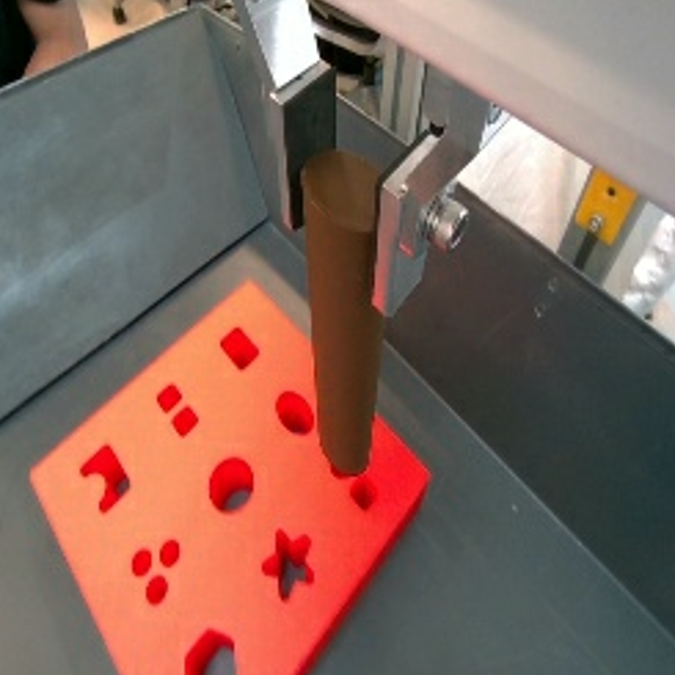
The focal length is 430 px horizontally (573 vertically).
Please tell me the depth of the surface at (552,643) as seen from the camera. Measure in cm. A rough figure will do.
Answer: Around 33 centimeters.
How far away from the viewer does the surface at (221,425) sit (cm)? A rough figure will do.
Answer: I'd estimate 36 centimeters.
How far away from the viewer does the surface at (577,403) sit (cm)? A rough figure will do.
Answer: It's 34 centimeters away.
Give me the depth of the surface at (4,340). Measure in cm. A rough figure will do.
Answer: Roughly 40 centimeters from the viewpoint.
